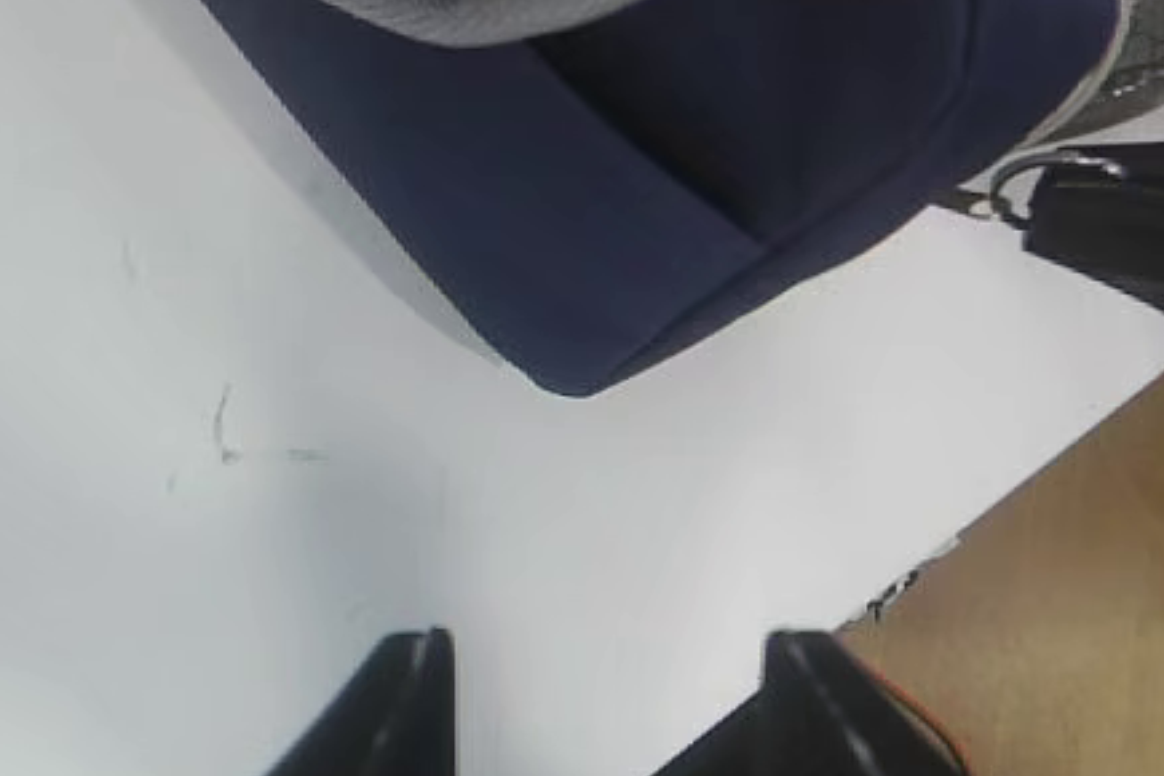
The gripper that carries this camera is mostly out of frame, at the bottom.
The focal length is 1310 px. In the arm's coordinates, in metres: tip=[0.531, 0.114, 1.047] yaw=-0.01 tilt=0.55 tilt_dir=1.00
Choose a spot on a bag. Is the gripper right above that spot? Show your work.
Bag: at (614, 129)
Going straight down, the gripper lands at: (309, 584)
Offset right in the image ≈ 0.038 m
Offset up in the image ≈ 0.093 m
Image right, in the arm's axes = (cos(yaw), sin(yaw)) = (cos(-0.01), sin(-0.01)) = (1.000, -0.010)
Image up, in the arm's axes = (-sin(yaw), cos(yaw)) = (0.010, 1.000)
Move = offset right · image right + offset up · image up = 0.038 · (1.000, -0.010) + 0.093 · (0.010, 1.000) = (0.039, 0.093) m
Target = tip + move = (0.531, 0.114) + (0.039, 0.093) = (0.570, 0.207) m
Distance to move = √(0.039² + 0.093²) = 0.101 m
Lined up (within 0.02 m)? 0.101 ≥ 0.02, so no
